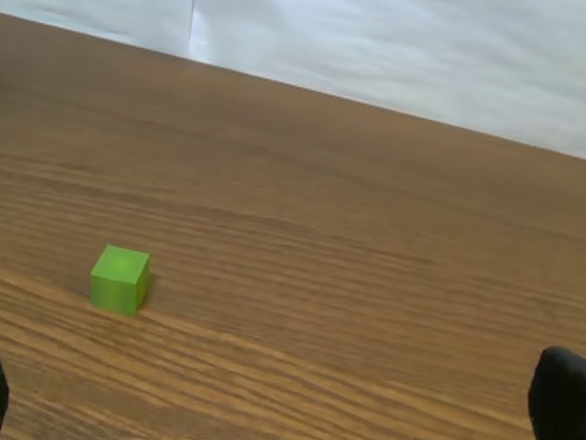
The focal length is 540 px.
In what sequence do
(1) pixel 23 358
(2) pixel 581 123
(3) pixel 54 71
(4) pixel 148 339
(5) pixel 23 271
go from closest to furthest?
1. (1) pixel 23 358
2. (4) pixel 148 339
3. (5) pixel 23 271
4. (3) pixel 54 71
5. (2) pixel 581 123

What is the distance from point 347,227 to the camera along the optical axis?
422 mm

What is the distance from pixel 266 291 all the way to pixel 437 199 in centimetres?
20.8

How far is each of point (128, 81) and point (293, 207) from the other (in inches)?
9.93

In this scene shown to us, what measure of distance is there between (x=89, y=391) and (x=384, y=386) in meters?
0.158

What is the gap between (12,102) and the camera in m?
0.474

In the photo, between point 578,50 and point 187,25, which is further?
point 187,25

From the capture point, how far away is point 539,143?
2.024ft

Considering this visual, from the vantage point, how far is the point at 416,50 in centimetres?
58.4

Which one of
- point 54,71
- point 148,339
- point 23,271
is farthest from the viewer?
point 54,71

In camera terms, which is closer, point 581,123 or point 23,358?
point 23,358

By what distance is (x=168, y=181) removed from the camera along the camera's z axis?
0.424 meters

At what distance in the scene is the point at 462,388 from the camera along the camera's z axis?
314mm

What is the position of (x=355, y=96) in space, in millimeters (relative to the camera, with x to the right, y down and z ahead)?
(71, -144, 625)

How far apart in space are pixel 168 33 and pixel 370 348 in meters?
0.464

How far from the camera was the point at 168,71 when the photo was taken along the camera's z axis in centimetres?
59.0

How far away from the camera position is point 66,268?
0.327m

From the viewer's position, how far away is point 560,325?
37.7cm

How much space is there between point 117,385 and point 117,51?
1.492 feet

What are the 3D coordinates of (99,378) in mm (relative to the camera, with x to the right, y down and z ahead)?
(-99, 81, 270)

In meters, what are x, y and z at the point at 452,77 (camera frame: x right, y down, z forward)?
(0.173, -0.156, 0.594)

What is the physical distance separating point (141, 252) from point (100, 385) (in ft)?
0.350
